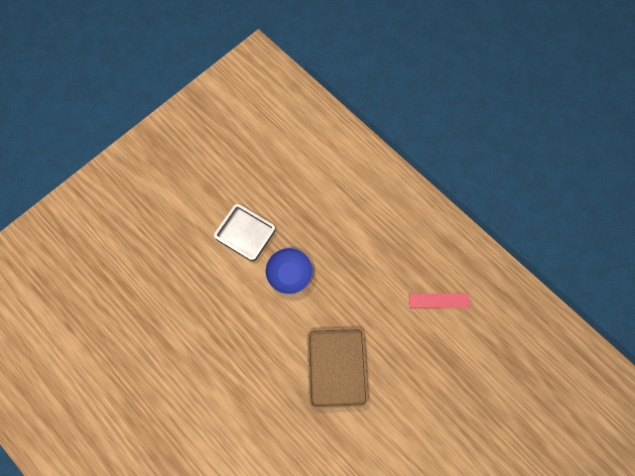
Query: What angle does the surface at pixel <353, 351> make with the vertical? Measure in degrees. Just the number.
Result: 90
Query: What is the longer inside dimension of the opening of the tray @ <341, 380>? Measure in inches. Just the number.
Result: 5
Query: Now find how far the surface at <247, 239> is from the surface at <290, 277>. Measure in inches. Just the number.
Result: 4
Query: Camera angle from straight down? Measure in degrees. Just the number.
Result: 16
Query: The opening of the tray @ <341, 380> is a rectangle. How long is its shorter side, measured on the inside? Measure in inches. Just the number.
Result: 4
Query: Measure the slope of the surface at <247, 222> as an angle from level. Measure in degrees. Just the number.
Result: 1
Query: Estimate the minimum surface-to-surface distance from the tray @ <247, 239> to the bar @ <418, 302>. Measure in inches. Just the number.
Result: 11
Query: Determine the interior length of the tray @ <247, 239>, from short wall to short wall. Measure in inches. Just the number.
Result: 3
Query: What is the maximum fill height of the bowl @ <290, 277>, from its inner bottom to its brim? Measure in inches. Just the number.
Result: 1
